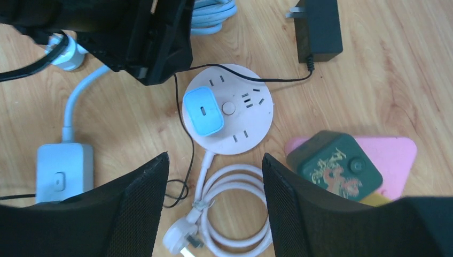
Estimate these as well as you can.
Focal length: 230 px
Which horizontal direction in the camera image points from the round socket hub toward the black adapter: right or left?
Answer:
right
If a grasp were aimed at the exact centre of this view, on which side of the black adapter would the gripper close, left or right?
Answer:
left
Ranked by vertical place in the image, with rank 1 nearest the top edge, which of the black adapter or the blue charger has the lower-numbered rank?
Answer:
the black adapter
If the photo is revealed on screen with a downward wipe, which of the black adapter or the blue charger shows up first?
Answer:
the black adapter
